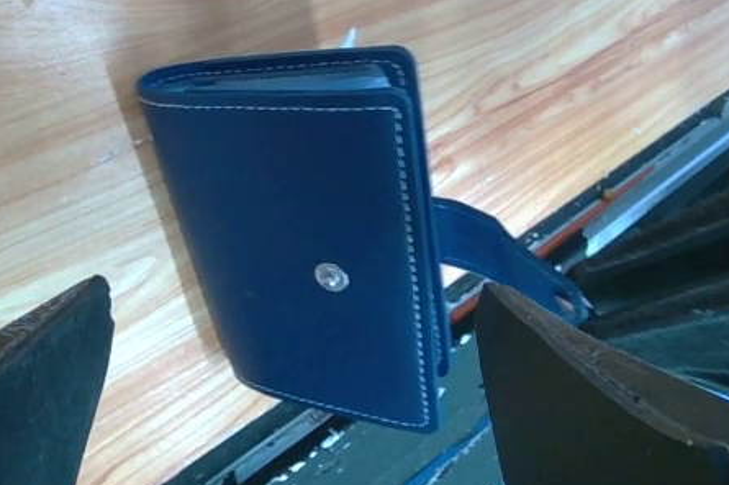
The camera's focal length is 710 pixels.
Determine if the end effector, advanced 0.6 inches along its pointing direction, would still be short of the card holder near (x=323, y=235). Return JSON.
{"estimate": true}
